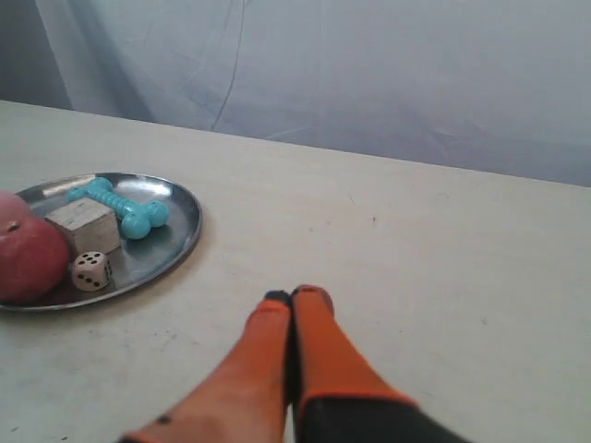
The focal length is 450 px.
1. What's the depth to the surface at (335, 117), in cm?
84.5 centimetres
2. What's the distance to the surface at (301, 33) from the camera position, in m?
0.784 metres
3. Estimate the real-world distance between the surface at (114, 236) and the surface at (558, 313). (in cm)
45.5 centimetres
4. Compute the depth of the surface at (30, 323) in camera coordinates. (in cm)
41.9 centimetres
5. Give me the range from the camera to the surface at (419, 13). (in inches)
27.2 inches
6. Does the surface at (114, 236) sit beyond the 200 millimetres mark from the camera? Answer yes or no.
yes
